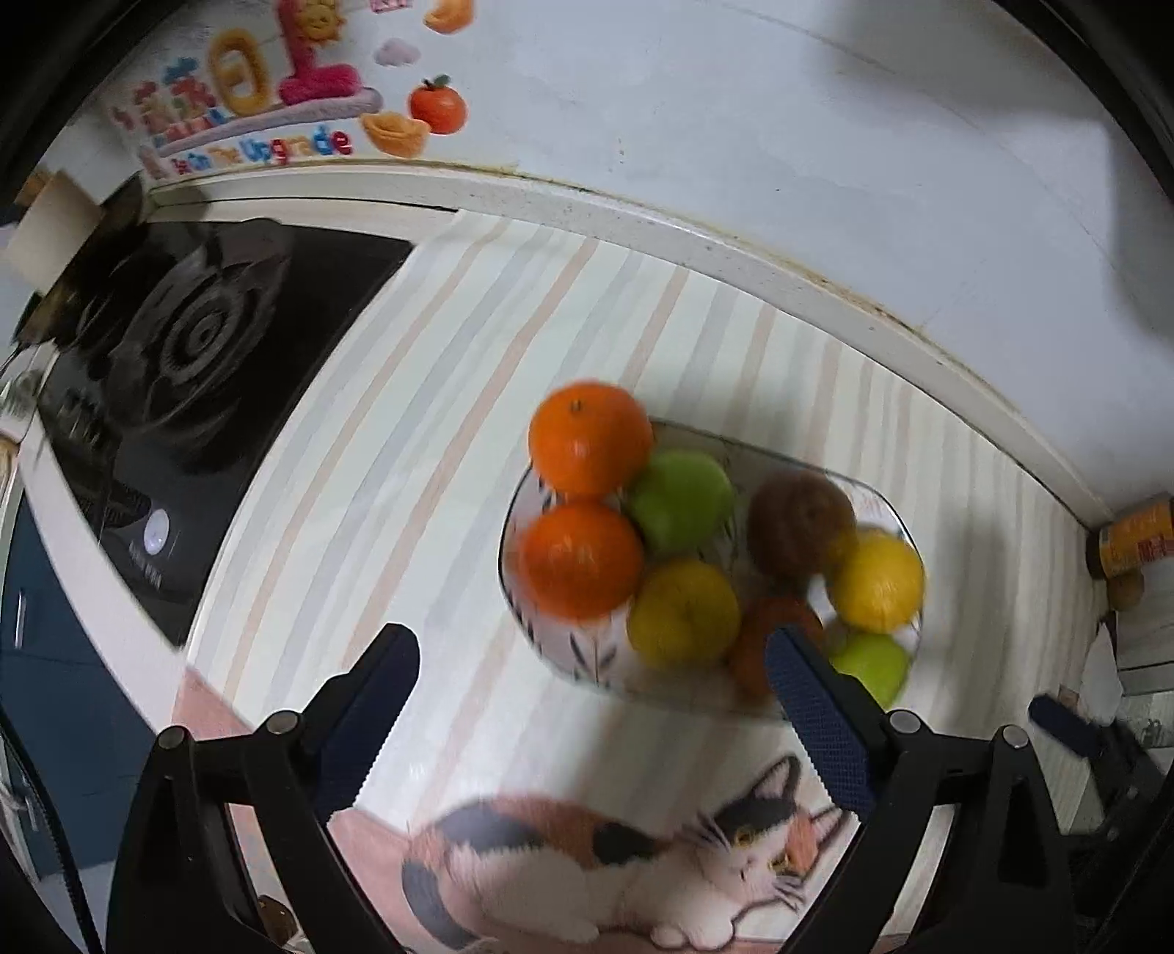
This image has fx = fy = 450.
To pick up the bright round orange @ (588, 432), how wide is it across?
61 mm

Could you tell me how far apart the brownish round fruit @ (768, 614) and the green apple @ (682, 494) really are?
76 mm

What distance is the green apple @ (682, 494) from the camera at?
222 mm

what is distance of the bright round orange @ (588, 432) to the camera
207 mm

